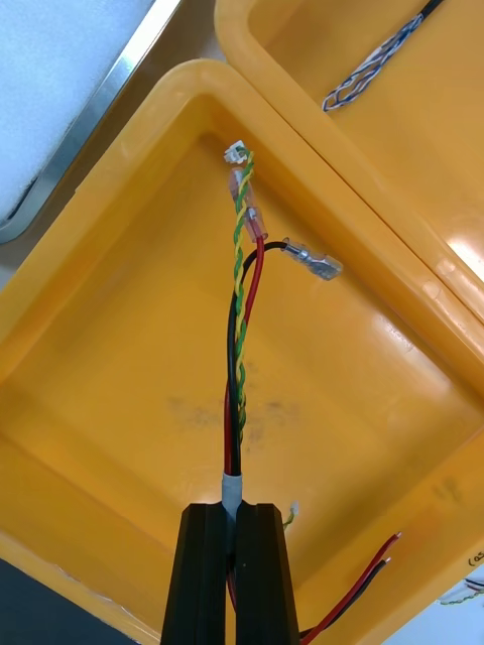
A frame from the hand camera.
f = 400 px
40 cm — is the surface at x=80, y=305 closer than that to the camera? Yes.
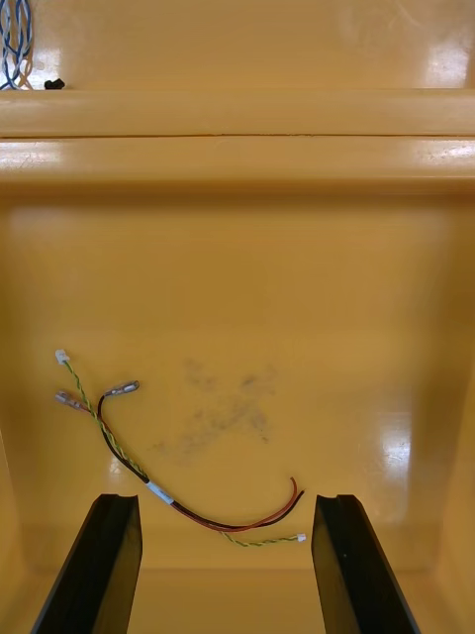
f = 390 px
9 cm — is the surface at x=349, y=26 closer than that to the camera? No.
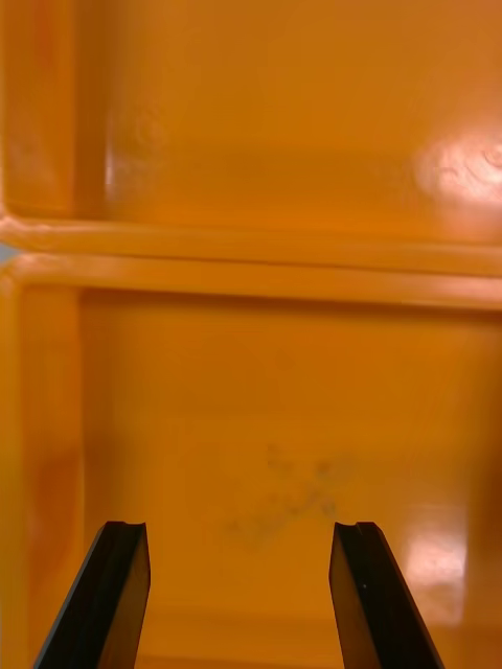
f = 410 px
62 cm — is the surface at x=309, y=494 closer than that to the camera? Yes.
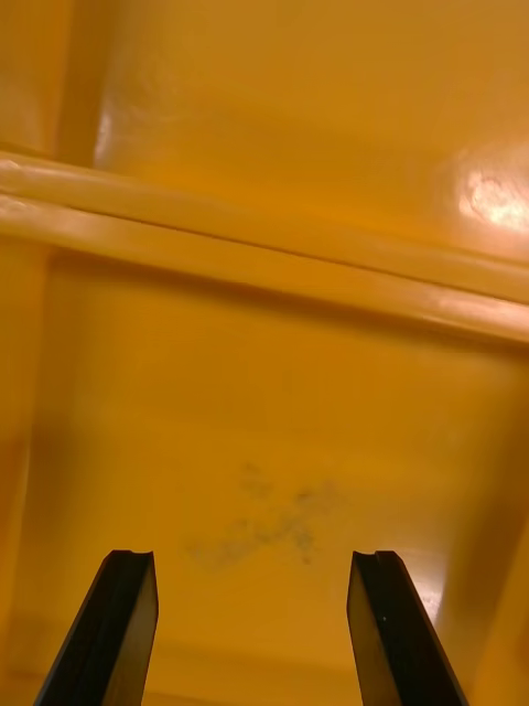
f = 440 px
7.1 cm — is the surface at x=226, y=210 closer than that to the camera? No.
